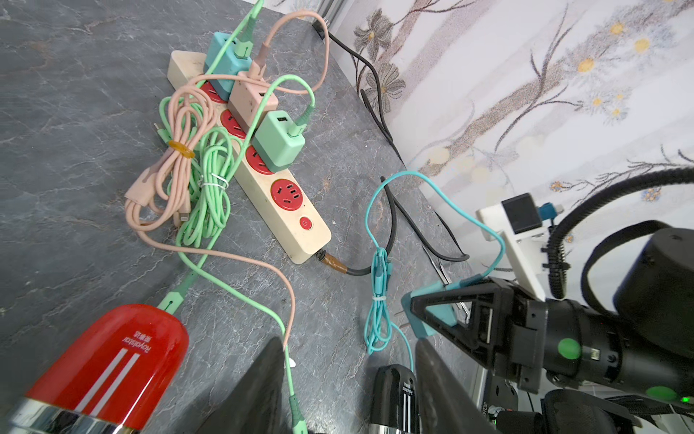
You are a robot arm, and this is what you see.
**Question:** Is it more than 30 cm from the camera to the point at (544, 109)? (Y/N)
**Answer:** Y

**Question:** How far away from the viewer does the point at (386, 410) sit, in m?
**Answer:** It's roughly 0.233 m from the lens.

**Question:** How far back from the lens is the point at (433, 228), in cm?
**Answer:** Roughly 51.8 cm from the viewpoint.

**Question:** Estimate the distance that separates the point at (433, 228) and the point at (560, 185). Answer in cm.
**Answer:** 24.1 cm or so.

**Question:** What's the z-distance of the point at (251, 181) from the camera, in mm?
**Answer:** Approximately 250 mm.

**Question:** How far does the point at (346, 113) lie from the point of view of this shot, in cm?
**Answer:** I'd estimate 49.0 cm.

